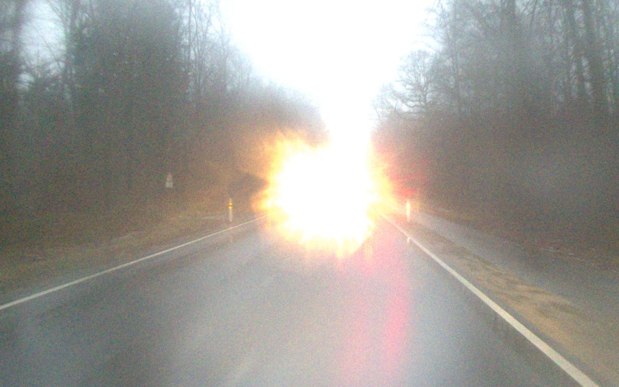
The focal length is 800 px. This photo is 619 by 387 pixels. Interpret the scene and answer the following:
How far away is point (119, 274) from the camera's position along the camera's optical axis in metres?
16.0

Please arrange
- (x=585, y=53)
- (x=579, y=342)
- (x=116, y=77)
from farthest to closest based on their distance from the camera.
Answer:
1. (x=116, y=77)
2. (x=585, y=53)
3. (x=579, y=342)

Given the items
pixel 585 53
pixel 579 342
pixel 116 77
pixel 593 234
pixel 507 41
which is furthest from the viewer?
pixel 116 77

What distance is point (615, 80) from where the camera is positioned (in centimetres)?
2741

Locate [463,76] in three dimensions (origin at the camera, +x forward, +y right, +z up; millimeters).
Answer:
(42275, 8238, 6010)

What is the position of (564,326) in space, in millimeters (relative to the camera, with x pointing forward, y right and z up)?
(9219, 3012, -1498)

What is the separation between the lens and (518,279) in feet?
48.6

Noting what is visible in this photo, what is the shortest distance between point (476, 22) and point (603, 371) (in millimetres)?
38974

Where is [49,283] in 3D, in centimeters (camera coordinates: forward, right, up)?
(1450, -458, -151)

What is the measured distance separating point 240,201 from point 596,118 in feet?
55.1

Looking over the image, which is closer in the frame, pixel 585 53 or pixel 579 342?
pixel 579 342

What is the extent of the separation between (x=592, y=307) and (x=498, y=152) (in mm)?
45738

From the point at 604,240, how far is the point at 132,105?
38.5 metres

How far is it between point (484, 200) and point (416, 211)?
45.7 feet

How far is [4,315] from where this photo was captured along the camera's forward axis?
1069cm

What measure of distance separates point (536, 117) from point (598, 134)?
5084 mm

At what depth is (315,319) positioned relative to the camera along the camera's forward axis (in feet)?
30.5

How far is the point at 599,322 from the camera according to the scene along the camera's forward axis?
980 cm

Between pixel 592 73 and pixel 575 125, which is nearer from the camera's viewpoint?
pixel 592 73

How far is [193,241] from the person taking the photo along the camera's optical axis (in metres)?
24.1

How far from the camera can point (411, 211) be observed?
37503 mm

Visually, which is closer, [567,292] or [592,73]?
[567,292]

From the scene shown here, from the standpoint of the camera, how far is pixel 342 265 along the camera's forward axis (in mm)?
29880
